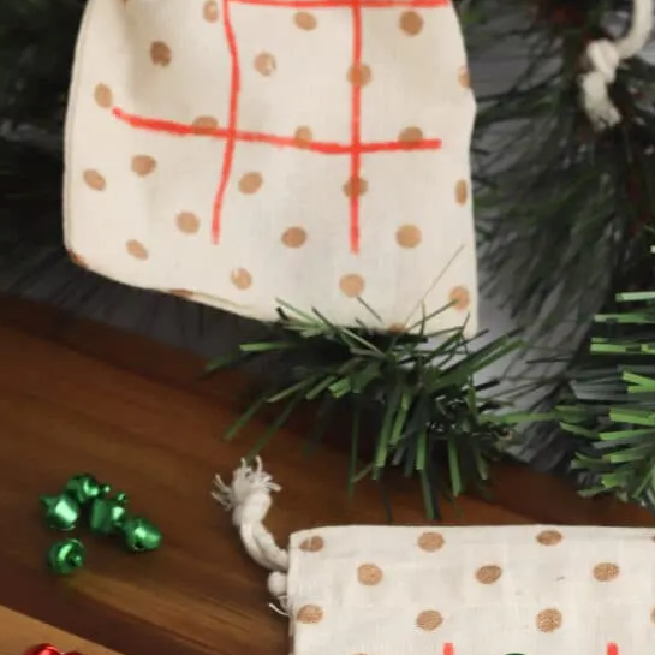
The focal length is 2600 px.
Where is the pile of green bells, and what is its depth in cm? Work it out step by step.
Position in the image: (96, 518)
Endpoints: (43, 519), (159, 528)
Size in pixels = √((159 - 43)² + (528 - 519)²) = 116 px
True size ≈ 2.5 cm
Distance = focal length × true size / size in pixels = 2600 × 2.5 / 116 = 56.0 cm
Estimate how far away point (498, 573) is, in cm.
56.0
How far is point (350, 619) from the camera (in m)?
0.56
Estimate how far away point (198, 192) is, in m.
0.57
